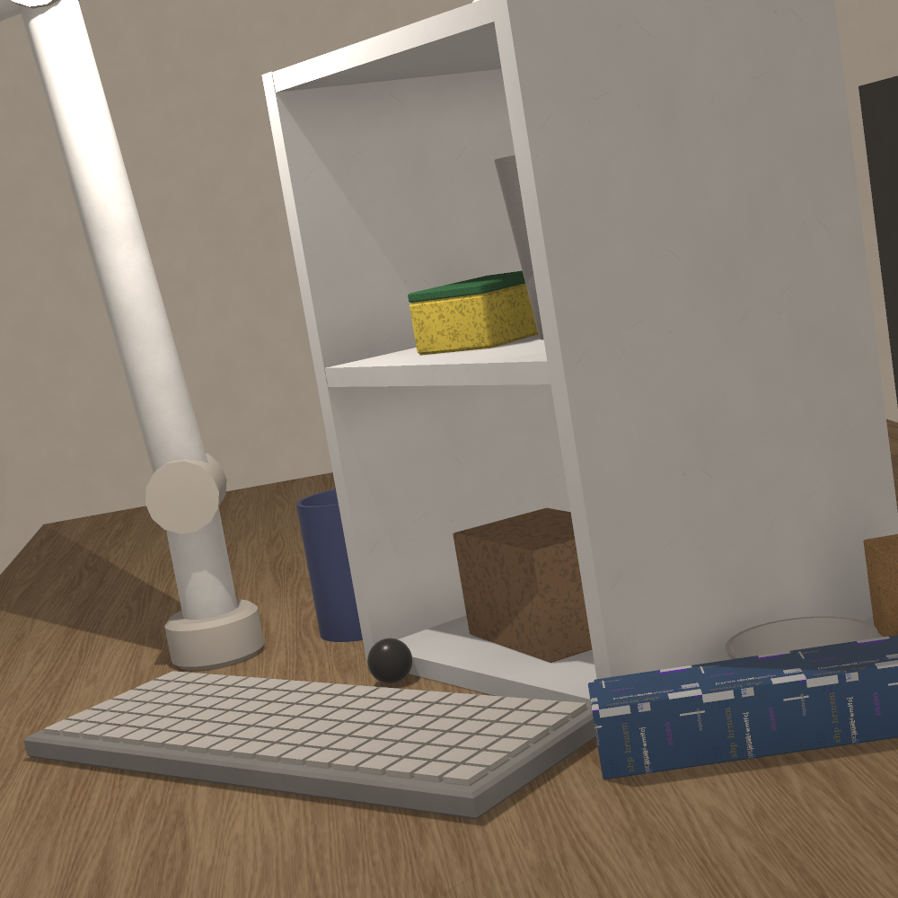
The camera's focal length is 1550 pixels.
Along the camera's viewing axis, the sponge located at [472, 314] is 38.3 in out.
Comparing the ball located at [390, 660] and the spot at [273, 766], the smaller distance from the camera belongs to the spot at [273, 766].
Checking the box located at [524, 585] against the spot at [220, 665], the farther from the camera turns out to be the spot at [220, 665].
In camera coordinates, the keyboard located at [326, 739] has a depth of 34.3 in.
